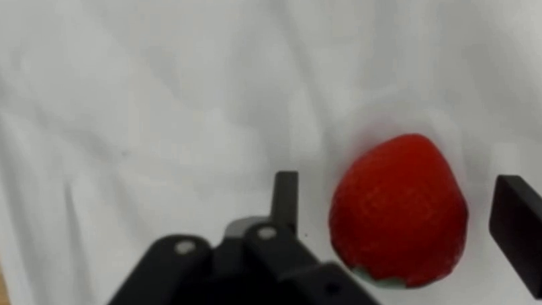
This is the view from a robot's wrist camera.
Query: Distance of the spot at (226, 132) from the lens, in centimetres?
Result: Approximately 18.2 centimetres.
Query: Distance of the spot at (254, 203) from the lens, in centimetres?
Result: Approximately 19.0 centimetres.
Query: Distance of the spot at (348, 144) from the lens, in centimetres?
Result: Approximately 17.7 centimetres.
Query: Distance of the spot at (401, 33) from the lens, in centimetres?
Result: Approximately 16.3 centimetres.
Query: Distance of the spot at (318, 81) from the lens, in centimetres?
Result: Approximately 17.2 centimetres.
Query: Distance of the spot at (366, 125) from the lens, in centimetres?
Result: Approximately 17.4 centimetres.
